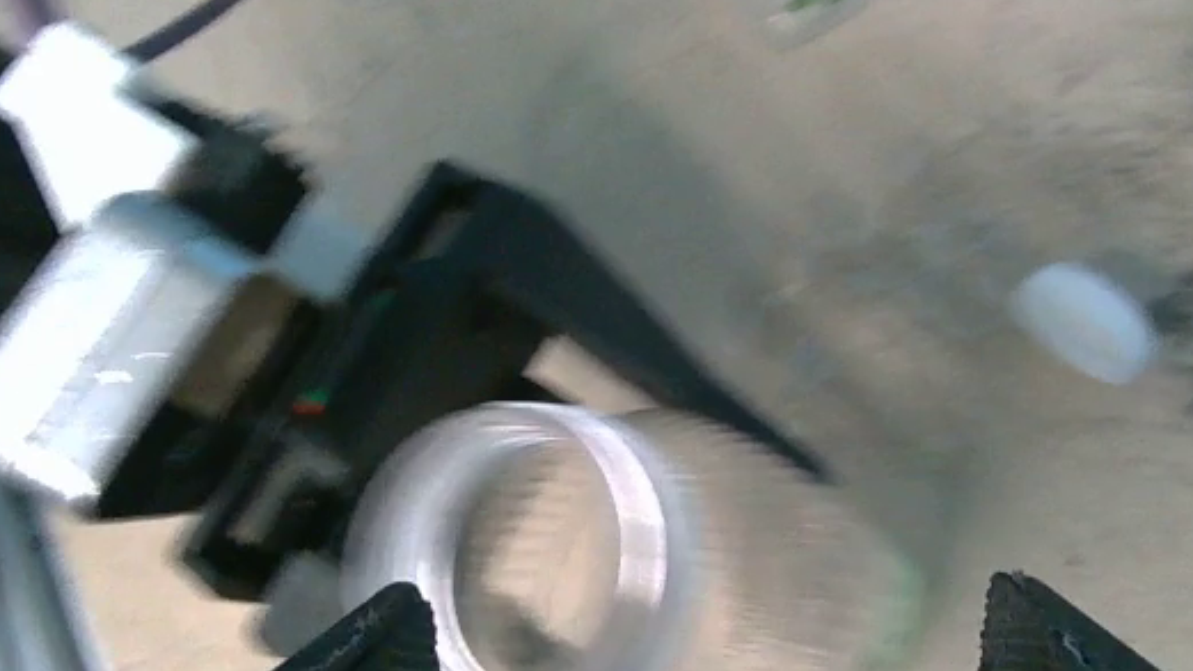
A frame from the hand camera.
the loose cap camera range = 11.1 in.
the loose cap width estimate = 1.2 in.
length (the loose cap) = 1.8 in.
